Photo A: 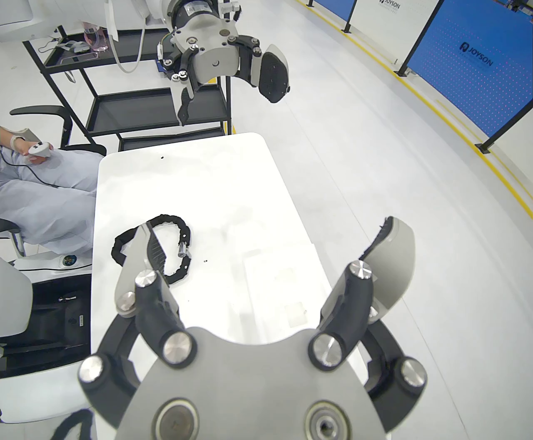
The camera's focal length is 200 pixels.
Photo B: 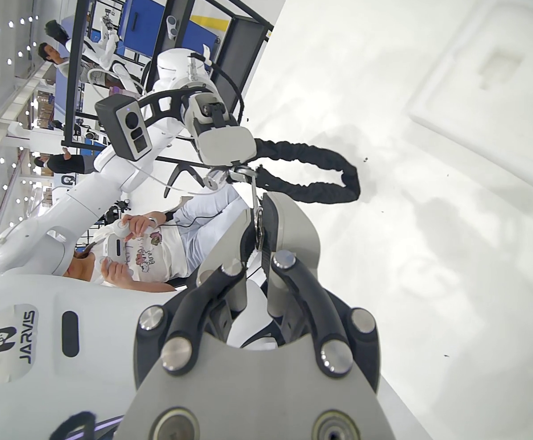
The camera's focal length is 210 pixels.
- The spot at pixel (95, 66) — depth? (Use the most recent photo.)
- about 238 centimeters
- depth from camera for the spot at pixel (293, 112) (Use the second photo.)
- about 53 centimeters
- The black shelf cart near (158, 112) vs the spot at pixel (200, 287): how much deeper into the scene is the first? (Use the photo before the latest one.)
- about 60 centimeters
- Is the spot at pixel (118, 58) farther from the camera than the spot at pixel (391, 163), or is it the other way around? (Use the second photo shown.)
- the spot at pixel (118, 58)
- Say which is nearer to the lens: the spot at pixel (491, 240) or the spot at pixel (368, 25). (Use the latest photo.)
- the spot at pixel (491, 240)
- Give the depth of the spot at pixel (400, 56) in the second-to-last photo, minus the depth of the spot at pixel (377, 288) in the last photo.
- 205 centimeters
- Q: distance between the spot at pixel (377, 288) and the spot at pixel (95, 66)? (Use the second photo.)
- about 368 centimeters
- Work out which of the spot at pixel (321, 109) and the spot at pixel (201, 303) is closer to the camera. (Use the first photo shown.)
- the spot at pixel (201, 303)
